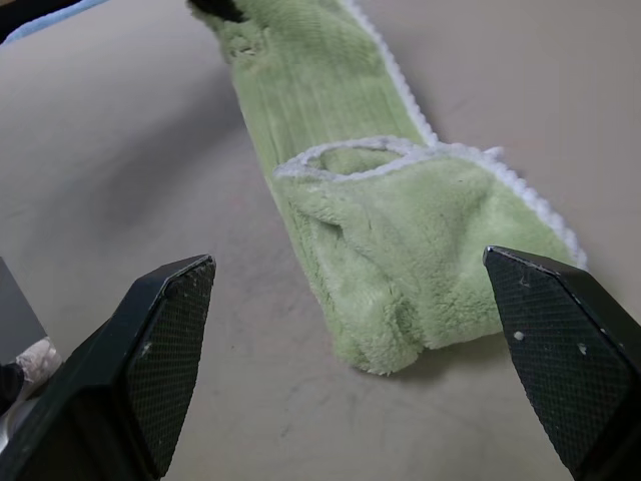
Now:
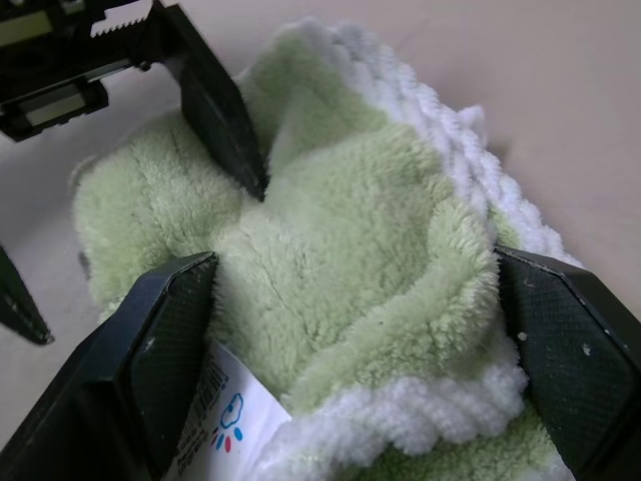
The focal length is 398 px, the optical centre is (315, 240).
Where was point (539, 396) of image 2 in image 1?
on the gripper
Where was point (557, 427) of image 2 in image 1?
on the gripper
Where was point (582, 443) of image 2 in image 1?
on the gripper
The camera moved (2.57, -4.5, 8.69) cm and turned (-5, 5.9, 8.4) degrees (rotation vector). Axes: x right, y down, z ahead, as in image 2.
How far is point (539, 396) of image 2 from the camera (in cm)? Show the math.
Match in image 1: it moves with the camera, so can't triangulate
Depth by eye ≈ 7.5 cm
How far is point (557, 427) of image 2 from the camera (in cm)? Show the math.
Match in image 1: it moves with the camera, so can't triangulate
Depth by eye ≈ 7.0 cm
